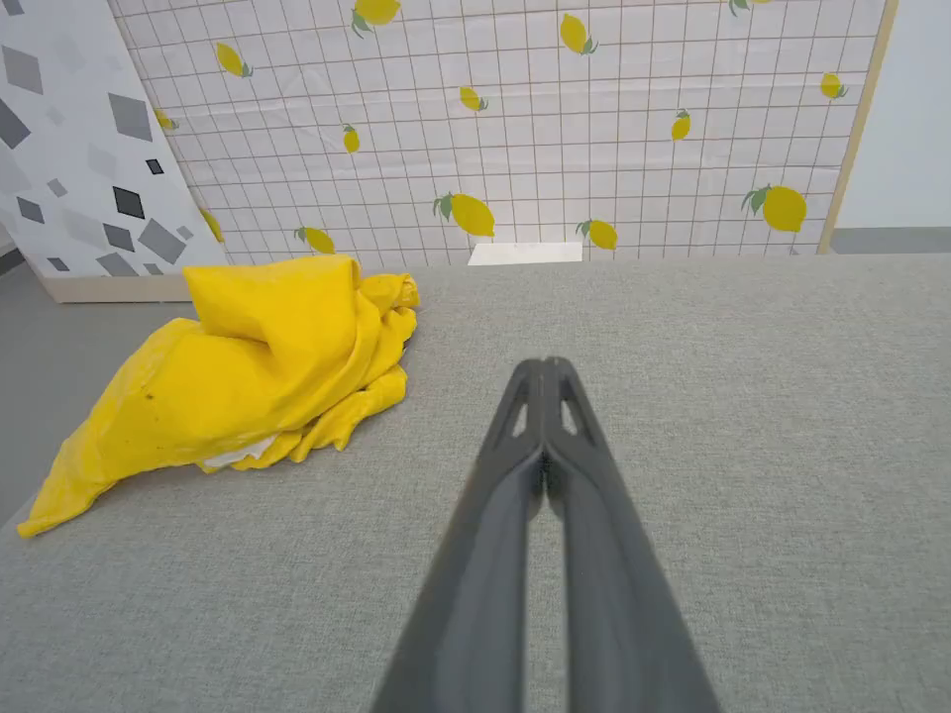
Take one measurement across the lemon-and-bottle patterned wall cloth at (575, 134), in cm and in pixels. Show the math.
Physical size: about 123.8 cm
Opposite edges: (167, 134), (849, 134)
Size in pixels = 849 - 167 = 682 px
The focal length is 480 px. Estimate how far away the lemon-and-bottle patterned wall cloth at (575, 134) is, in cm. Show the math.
Depth = focal length * physical size / size in pixels = 480 * 123.8 / 682 = 87.1 cm
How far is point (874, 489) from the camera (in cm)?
23.2
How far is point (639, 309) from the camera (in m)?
0.373
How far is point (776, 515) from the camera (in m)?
0.226
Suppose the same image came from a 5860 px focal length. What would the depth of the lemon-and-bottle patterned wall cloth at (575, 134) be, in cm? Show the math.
Depth = focal length * physical size / size in pixels = 5860 * 123.8 / 682 = 1063.7 cm
